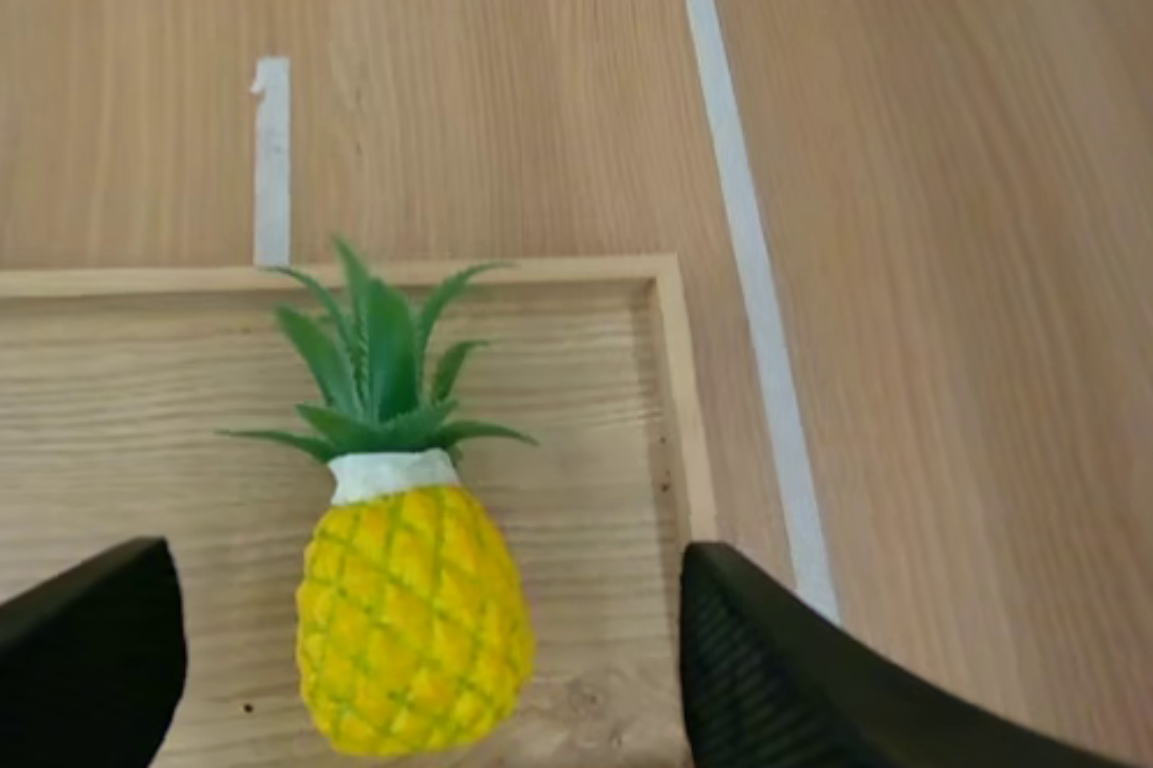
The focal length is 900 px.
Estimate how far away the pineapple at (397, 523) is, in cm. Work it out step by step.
Real size: about 12.1 cm
Opposite edges: (350, 251), (436, 748)
Size in the image = sqrt((436 - 350)^2 + (748 - 251)^2) = 504 px
Depth = focal length * real size / size in the image = 900 * 12.1 / 504 = 21.6 cm
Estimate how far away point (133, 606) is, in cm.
10.5
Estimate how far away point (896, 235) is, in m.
0.32
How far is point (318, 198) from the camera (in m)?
0.31
